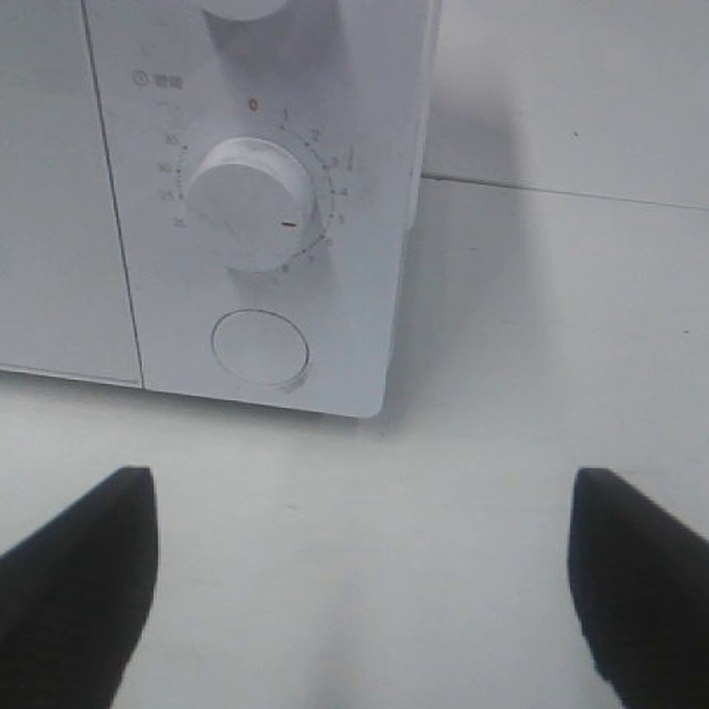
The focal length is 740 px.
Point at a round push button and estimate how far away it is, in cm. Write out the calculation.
Location: (260, 349)
Edge pixels: (211, 338), (307, 357)
Span in pixels = sqrt((307 - 211)^2 + (357 - 338)^2) = 98 px
True span ≈ 3.5 cm
Depth = focal length * true span / span in pixels = 740 * 3.5 / 98 = 26.4 cm
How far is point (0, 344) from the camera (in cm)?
28.1
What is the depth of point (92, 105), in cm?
22.0
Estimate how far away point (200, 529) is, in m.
0.256
